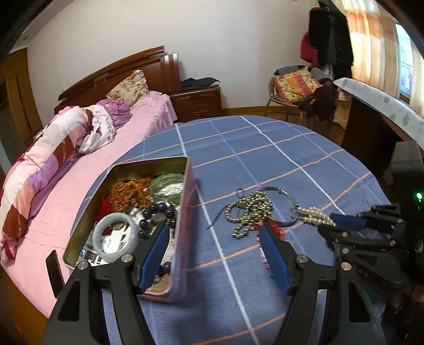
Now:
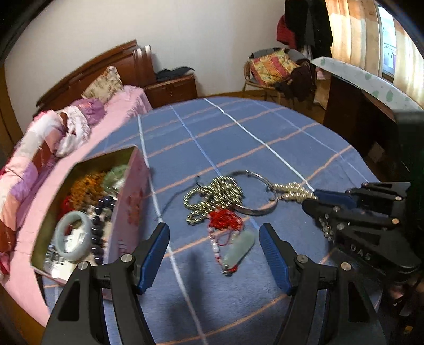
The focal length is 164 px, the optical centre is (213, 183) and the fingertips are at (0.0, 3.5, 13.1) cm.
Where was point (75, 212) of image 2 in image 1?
[120, 214]
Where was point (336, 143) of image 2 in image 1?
[357, 169]
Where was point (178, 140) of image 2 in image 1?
[222, 155]
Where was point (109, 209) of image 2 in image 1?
[163, 215]
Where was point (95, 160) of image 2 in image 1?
[140, 165]
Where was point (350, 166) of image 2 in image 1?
[369, 191]
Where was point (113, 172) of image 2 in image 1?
[159, 179]
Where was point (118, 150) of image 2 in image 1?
[166, 158]
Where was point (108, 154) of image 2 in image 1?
[155, 160]
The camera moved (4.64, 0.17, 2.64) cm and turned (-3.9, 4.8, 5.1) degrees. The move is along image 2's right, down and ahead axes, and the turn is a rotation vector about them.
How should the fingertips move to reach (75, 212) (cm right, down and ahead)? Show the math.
In image 1: (120, 214)
Lens distortion: too large to triangulate
Estimated depth ≈ 16.5 cm
Right of the camera ≈ -19.3 cm
Down from the camera ≈ 4.0 cm
Offset = (right, down, depth) − fingertips = (-19.3, 4.0, 16.5) − (0.0, 3.5, 13.1) = (-19.3, 0.5, 3.4) cm
Would the fingertips close on that exact spot? no
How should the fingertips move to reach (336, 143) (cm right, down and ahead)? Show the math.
In image 1: (357, 169)
Lens distortion: too large to triangulate
Estimated depth ≈ 22.5 cm
Right of the camera ≈ 21.8 cm
Down from the camera ≈ -7.1 cm
Offset = (right, down, depth) − fingertips = (21.8, -7.1, 22.5) − (0.0, 3.5, 13.1) = (21.8, -10.6, 9.4) cm
Would the fingertips close on that exact spot? no
